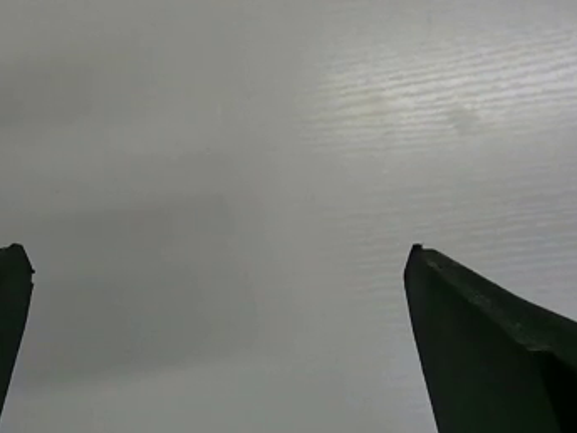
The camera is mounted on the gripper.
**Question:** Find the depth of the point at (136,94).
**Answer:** 26.8 centimeters

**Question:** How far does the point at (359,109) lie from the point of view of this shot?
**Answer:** 27.8 centimeters

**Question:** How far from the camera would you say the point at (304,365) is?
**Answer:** 29.3 centimeters

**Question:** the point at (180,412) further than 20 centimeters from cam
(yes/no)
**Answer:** yes

